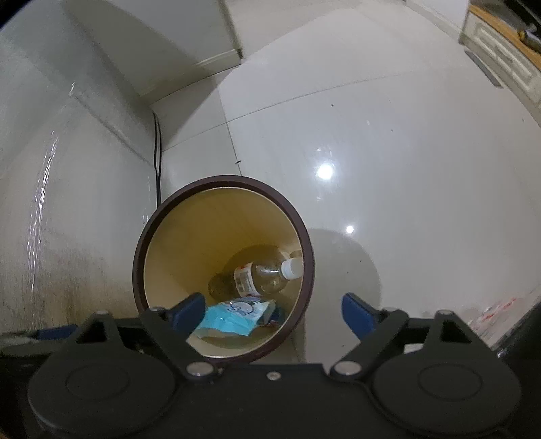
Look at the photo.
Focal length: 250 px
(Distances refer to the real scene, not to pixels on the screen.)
The vector from the spot at (452, 325) to the spot at (247, 211) has a length of 32.0 centimeters.
From the lens, the spot at (450, 289) is about 46.4 centimeters away.
The range from the camera to the spot at (452, 325) is 7.2 centimeters.
Seen from the camera, the spot at (306, 323) lies at a depth of 50.7 centimeters.
In the depth comparison of the spot at (247, 211) and the spot at (409, 163), the closer one is the spot at (247, 211).
The camera is separated from the spot at (271, 285) by 41.4 centimeters.
In camera coordinates, the spot at (160, 53) has a depth of 63.9 centimeters.
